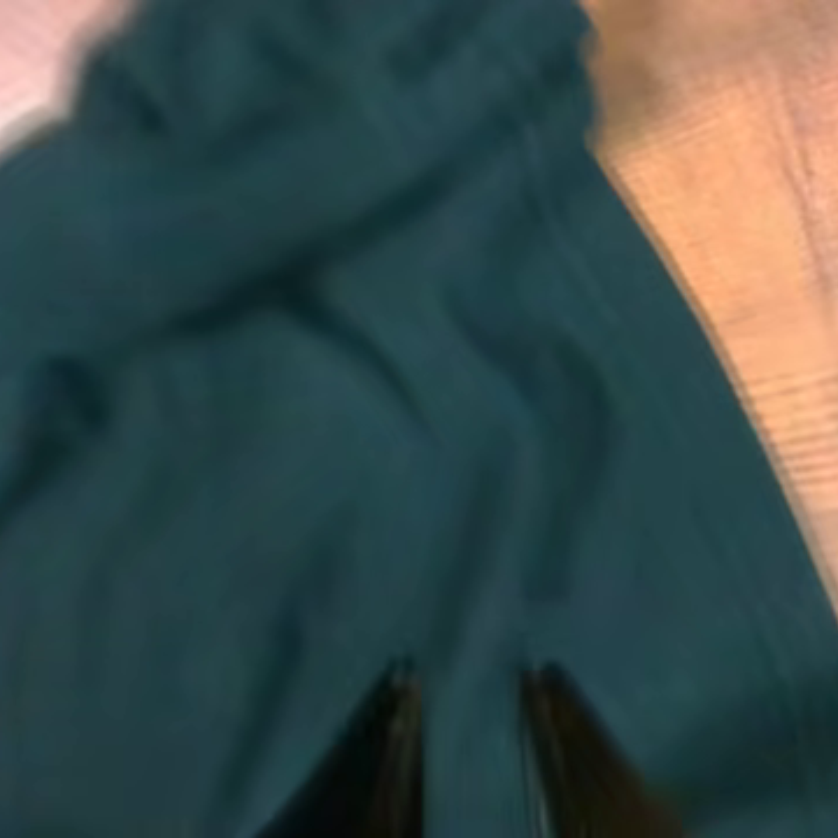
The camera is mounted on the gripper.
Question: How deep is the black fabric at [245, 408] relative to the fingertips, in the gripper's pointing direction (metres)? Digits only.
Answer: 0.127

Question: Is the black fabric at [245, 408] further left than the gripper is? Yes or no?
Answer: Yes.

